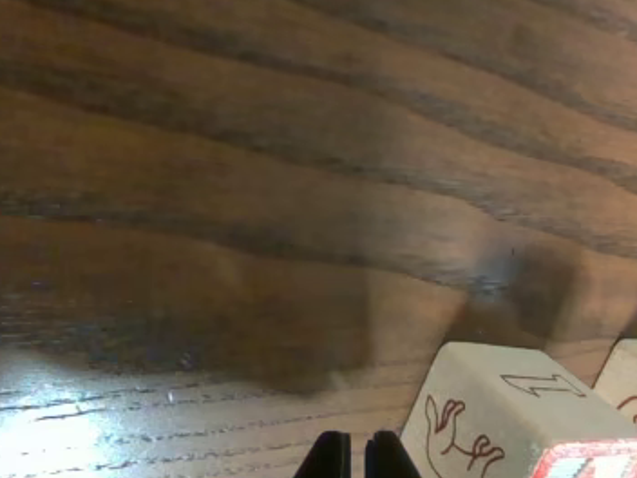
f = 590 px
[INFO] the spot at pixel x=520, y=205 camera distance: 4.2 inches
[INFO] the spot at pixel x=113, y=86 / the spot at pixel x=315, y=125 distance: 1.1 inches
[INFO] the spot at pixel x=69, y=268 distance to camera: 3.1 inches
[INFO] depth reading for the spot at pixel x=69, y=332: 3.2 inches
